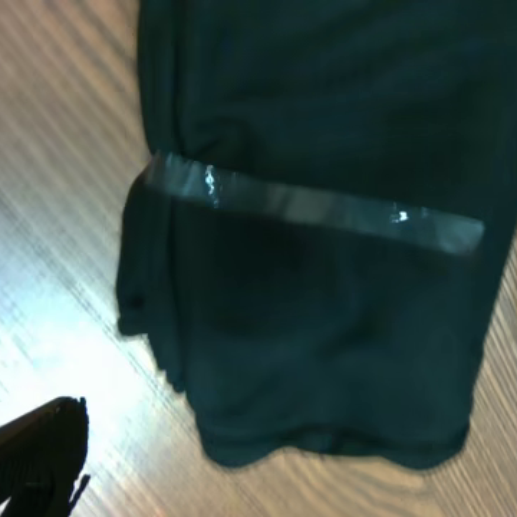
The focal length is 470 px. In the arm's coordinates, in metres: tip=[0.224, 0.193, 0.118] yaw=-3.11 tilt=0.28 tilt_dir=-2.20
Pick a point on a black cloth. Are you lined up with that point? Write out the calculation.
Black cloth: at (361, 98)
Spot straight below the gripper: (270, 298)
Offset right in the image ≈ 0.033 m
Offset up in the image ≈ 0.072 m
Image right, in the arm's axes = (cos(yaw), sin(yaw)) = (cos(-3.11), sin(-3.11)) = (-1.000, -0.032)
Image up, in the arm's axes = (-sin(yaw), cos(yaw)) = (0.032, -1.000)
Move = offset right * image right + offset up * image up = 0.033 * (-1.000, -0.032) + 0.072 * (0.032, -1.000) = (-0.031, -0.073) m
Goal = tip + move = (0.224, 0.193) + (-0.031, -0.073) = (0.193, 0.120) m
Length of the move = sqrt((-0.031)^2 + (-0.073)^2) = 0.079 m
Lined up (within 0.02 m)? 0.079 >= 0.02, so no
